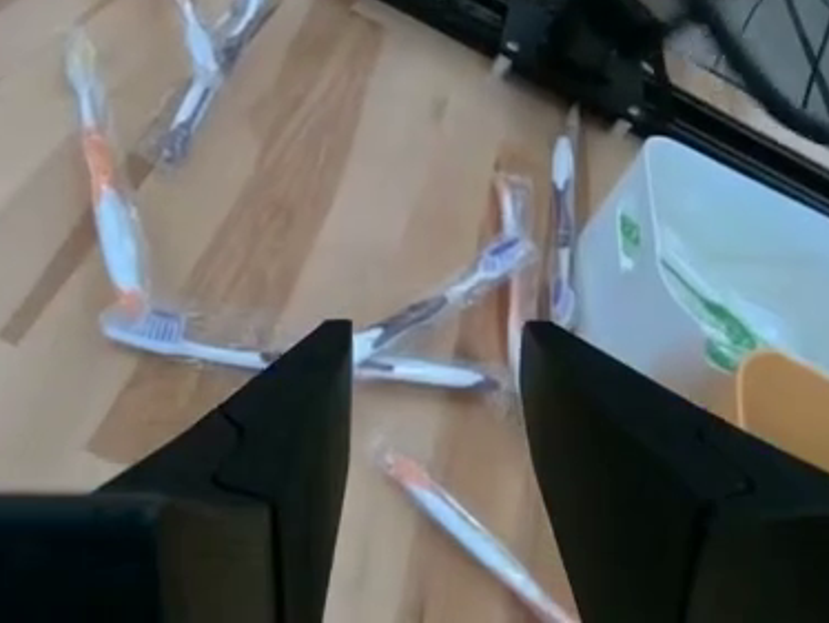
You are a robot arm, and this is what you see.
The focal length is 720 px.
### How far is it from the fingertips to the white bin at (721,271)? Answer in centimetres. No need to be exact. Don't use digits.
forty-one centimetres

